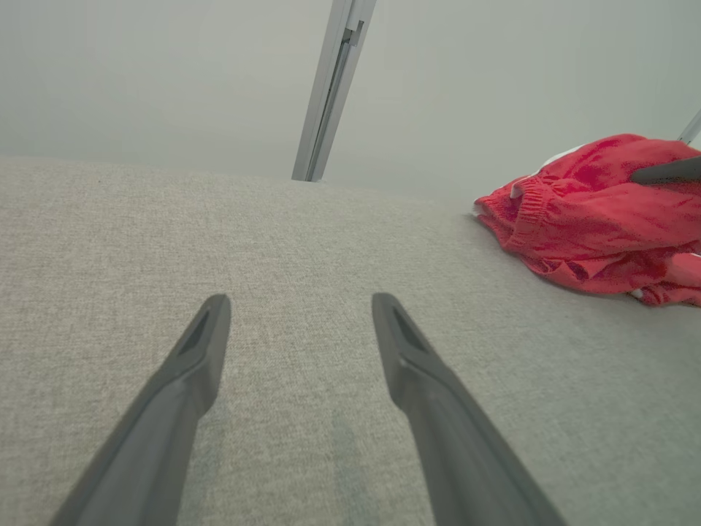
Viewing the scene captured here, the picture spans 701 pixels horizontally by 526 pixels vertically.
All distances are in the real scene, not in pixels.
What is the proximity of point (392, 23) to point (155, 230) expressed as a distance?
0.529 m

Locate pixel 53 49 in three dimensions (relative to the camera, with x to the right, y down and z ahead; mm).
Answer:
(-358, -260, 382)

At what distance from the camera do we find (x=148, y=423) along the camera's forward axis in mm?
61

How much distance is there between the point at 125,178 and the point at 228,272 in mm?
135

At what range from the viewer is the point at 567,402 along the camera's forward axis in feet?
0.627

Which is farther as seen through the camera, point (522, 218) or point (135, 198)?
point (522, 218)

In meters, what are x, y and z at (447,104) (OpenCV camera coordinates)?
(0.179, -0.294, 0.685)

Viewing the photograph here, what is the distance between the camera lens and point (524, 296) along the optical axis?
10.42 inches

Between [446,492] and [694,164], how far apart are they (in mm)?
318

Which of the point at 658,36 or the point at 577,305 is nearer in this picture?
the point at 577,305

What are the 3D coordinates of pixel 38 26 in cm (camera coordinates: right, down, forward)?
(-36.2, -27.7, 36.1)

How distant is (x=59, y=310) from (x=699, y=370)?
0.387 m

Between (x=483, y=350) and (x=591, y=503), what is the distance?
7.4 centimetres

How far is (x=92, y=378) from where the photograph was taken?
0.118 metres

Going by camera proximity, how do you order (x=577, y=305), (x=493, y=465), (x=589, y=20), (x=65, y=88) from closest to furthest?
(x=493, y=465), (x=577, y=305), (x=65, y=88), (x=589, y=20)

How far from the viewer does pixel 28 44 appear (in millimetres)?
367

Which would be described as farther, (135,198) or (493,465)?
(135,198)

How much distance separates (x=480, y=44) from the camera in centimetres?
63.2

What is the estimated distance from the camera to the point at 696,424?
216mm

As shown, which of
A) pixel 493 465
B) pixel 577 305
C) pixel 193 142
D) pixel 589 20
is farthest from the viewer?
pixel 589 20

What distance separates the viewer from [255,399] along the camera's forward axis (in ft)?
0.436

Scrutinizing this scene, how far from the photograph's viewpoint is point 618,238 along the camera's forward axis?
0.894 feet

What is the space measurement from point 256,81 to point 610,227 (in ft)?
1.537
